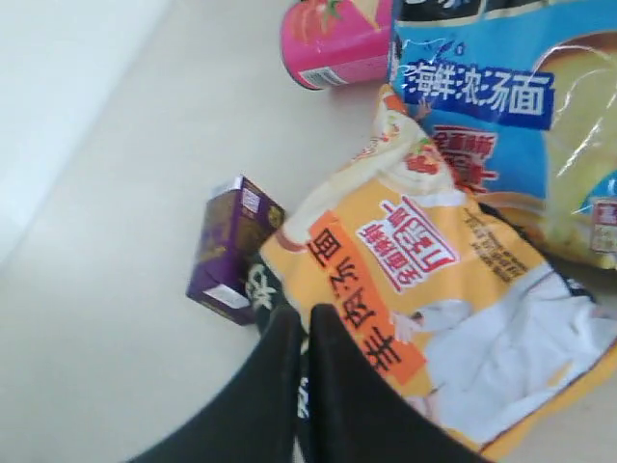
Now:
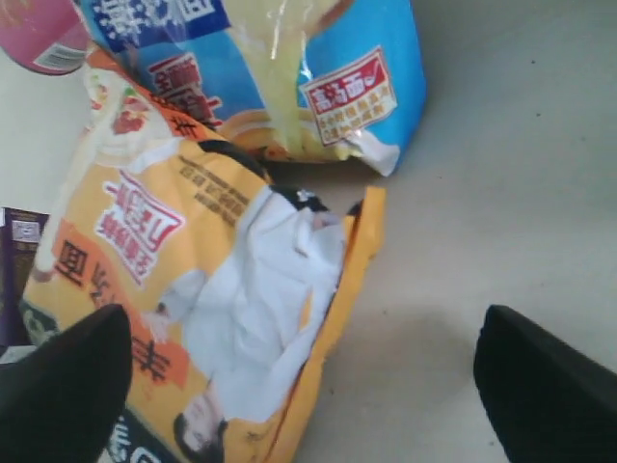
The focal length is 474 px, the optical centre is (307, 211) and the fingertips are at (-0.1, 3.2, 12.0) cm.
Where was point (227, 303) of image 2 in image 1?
[487, 338]
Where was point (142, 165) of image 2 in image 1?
[431, 202]
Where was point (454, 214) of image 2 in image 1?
out of view
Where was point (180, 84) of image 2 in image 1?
[459, 148]
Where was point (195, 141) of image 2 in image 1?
[475, 201]
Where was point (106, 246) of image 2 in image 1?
[363, 248]
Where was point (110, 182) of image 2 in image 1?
[389, 202]
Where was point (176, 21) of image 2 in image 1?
[496, 107]
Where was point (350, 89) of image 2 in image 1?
out of view
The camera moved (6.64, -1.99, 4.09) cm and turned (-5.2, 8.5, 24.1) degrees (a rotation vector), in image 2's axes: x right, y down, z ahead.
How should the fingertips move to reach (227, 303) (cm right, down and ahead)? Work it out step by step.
Same point in image 1: (487, 338)
Lens distortion: small
With the camera's turn undone = (487, 338) rotated by (5.2, -8.5, -24.1) degrees = (435, 224)
Shift in x = 435 - 227 = 208 px
Pixels from centre = 435 - 307 = 128 px
Depth = (focal length * move right - pixels from centre * move ahead) / shift = (474 * 6.64 - 128 * 4.09) / 208 = (3147.36 - 523.52) / 208 = 2623.84 / 208 = 12.6 cm
Right of the camera = (x - centre x) * depth / focal length = (227 - 307) * 12.6 / 474 = -2.1 cm
Down from the camera = (y - centre y) * depth / focal length = (303 - 211) * 12.6 / 474 = 2.4 cm
Offset = (right, down, depth) - fingertips = (-2.1, 2.4, 12.6) - (-0.1, 3.2, 12.0) = (-2.0, -0.8, 0.6) cm
Between the fingers? maybe
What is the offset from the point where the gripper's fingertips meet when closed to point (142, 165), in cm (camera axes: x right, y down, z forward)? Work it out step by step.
Same point in image 1: (431, 202)
Lens distortion: small
With the camera's turn undone = (431, 202) rotated by (5.2, -8.5, -24.1) degrees = (338, 126)
Shift in x = 338 - 142 = 196 px
Pixels from centre = 338 - 307 = 31 px
Depth = (focal length * move right - pixels from centre * move ahead) / shift = (474 * 6.64 - 31 * 4.09) / 196 = (3147.36 - 126.79) / 196 = 3020.57 / 196 = 15.4 cm
Right of the camera = (x - centre x) * depth / focal length = (142 - 307) * 15.4 / 474 = -5.4 cm
Down from the camera = (y - centre y) * depth / focal length = (165 - 211) * 15.4 / 474 = -1.5 cm
Offset = (right, down, depth) - fingertips = (-5.4, -1.5, 15.4) - (-0.1, 3.2, 12.0) = (-5.3, -4.7, 3.4) cm
Between the fingers? no
